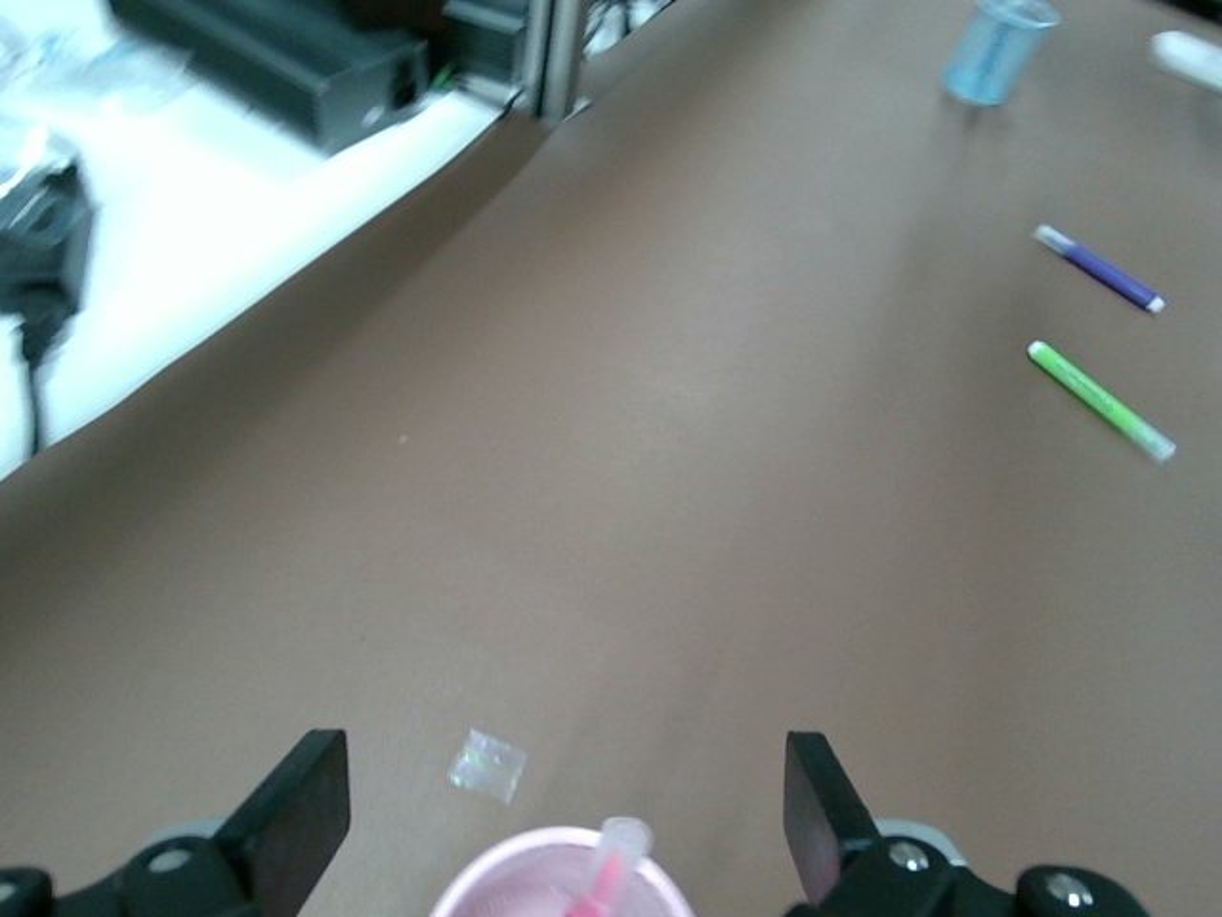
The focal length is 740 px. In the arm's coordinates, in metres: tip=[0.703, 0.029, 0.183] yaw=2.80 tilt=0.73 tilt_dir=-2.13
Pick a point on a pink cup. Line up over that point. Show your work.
Pink cup: pixel (537, 874)
Going straight down, the gripper lands at: (533, 825)
Offset right in the picture ≈ 0.004 m
Offset up in the picture ≈ -0.011 m
Picture right, in the arm's axes = (cos(yaw), sin(yaw)) = (cos(2.80), sin(2.80)) = (-0.942, 0.335)
Picture up, in the arm's axes = (-sin(yaw), cos(yaw)) = (-0.335, -0.942)
Move = offset right × picture right + offset up × picture up = 0.004 × (-0.942, 0.335) + (-0.011) × (-0.335, -0.942) = (0.000, 0.012) m
Target = tip + move = (0.703, 0.029) + (0.000, 0.012) = (0.703, 0.041) m
Distance to move = √(0.000² + 0.012²) = 0.012 m
Lined up before moving (within 0.02 m)? 0.012 < 0.02, so yes
